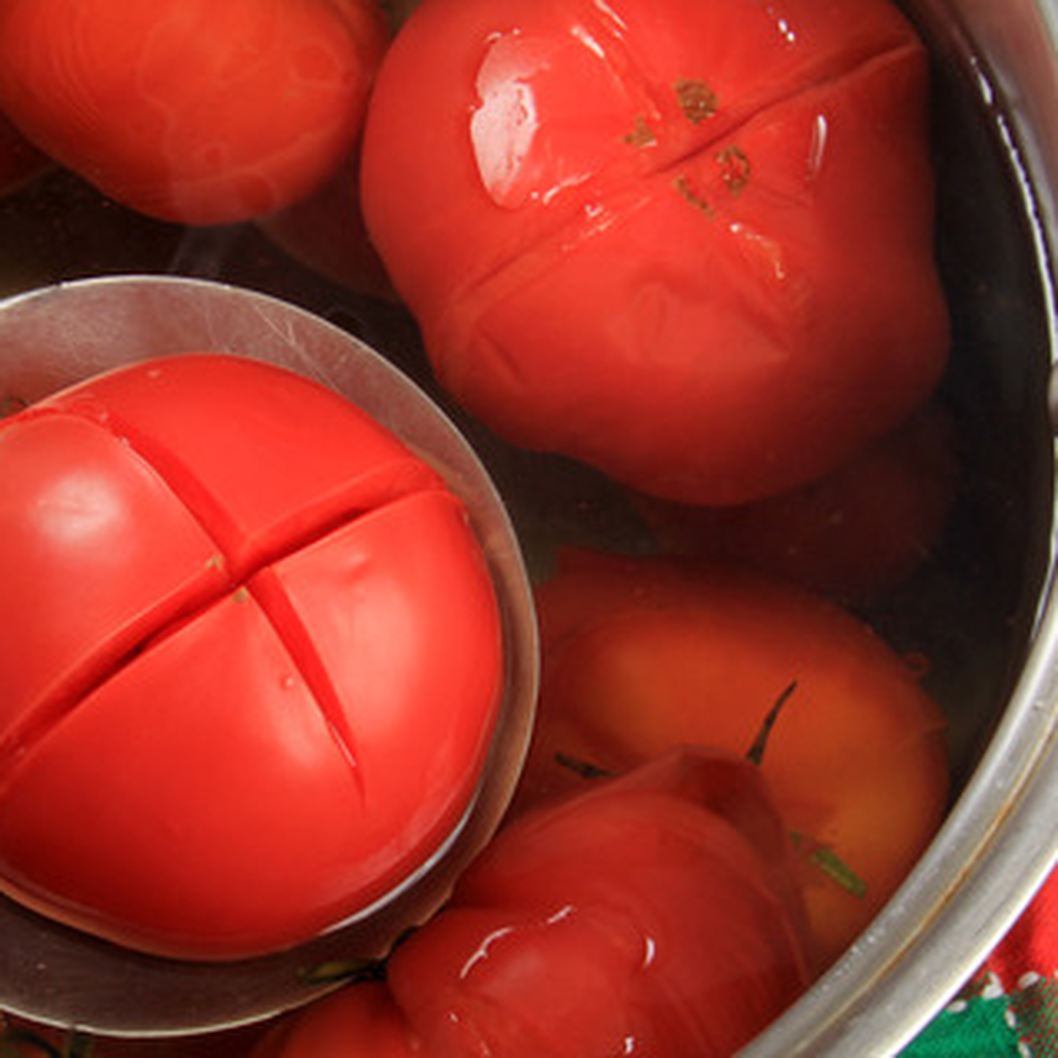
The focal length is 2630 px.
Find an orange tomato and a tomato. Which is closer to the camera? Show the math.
Orange tomato: at (727, 691), depth ≈ 42.1 cm
Tomato: at (197, 655), depth ≈ 33.7 cm
Comparison: 33.7 < 42.1
Closer to the camera: tomato
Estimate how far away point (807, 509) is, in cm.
43.8
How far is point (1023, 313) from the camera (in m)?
0.423
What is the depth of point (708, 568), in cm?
44.0
